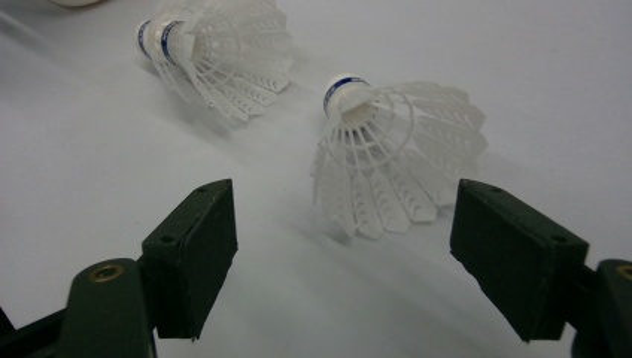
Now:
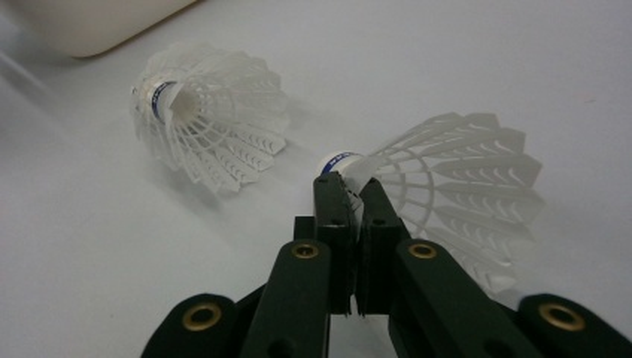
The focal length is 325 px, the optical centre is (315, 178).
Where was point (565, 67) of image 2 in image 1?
[536, 23]
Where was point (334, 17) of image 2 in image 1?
out of view
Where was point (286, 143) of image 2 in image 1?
[289, 83]
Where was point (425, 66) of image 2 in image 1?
[414, 20]
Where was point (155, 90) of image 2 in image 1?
[164, 28]
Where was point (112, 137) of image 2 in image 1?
[117, 79]
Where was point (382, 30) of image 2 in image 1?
out of view
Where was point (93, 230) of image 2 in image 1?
[108, 156]
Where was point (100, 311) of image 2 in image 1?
[125, 219]
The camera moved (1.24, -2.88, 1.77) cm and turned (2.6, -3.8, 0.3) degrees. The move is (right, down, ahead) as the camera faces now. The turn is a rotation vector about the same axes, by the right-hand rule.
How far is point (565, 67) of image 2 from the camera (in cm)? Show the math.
Same point in image 1: (536, 23)
Lens distortion: small
With the camera's turn undone = (536, 23) rotated by (-2.6, 3.8, -0.3) degrees = (563, 32)
Disparity in y = 32 - 67 = -35 px
Pixels from centre = 32 - 178 = -146 px
Depth = (focal length * move down - pixels from centre * move ahead) / disparity = (325 * (-2.88) - (-146) * 1.77) / (-35) = (-936 - (-258.42)) / (-35) = -677.58 / (-35) = 19.4 cm
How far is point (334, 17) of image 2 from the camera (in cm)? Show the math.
Same point in image 1: out of view, so can't triangulate
Depth ≈ 26.3 cm
